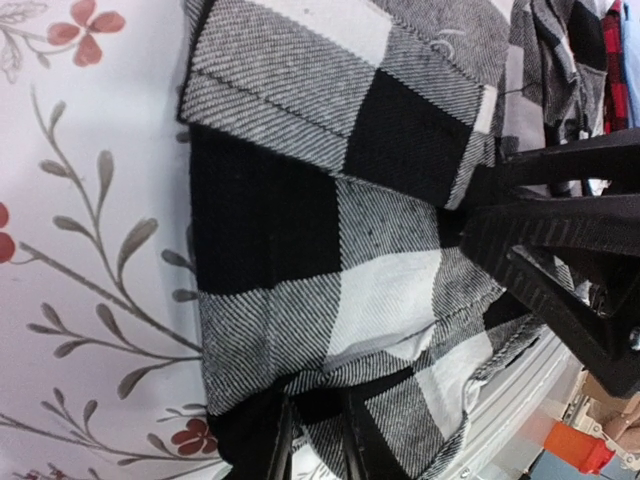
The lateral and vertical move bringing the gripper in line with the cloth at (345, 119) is 0.6 cm to the right and 8.0 cm up.
